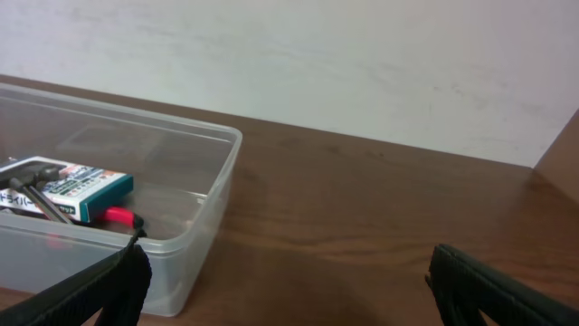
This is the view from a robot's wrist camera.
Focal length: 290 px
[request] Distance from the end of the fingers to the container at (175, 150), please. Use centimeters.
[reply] Estimated at 29.2cm.
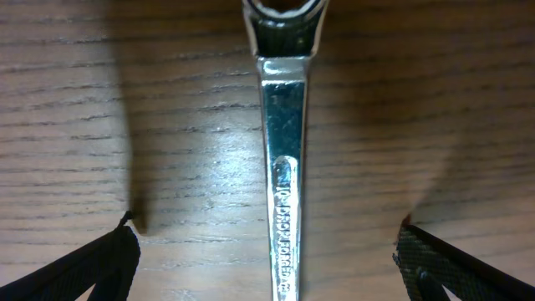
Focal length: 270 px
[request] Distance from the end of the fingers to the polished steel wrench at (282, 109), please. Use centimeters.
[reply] Estimated at 5.3cm.
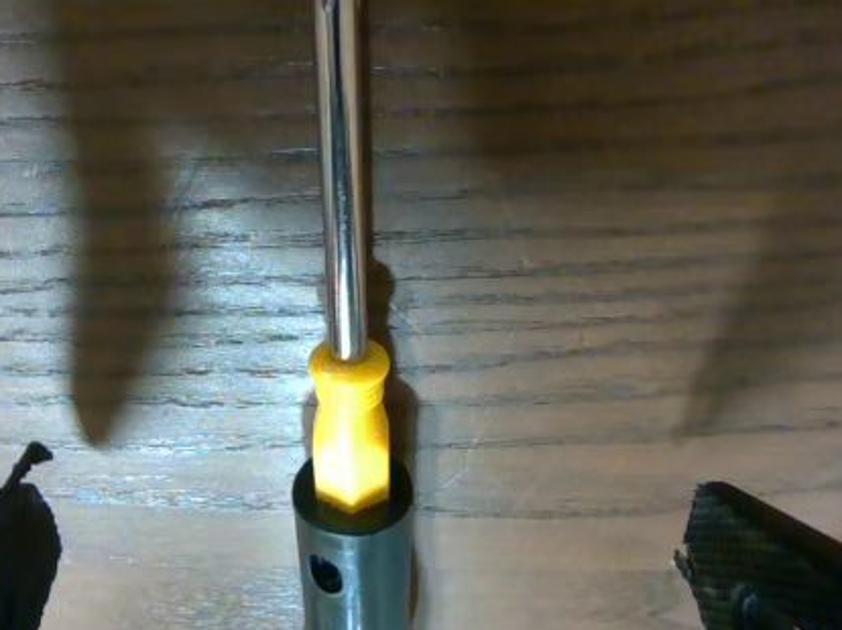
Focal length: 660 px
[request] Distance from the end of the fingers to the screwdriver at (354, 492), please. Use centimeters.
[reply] Estimated at 0.9cm.
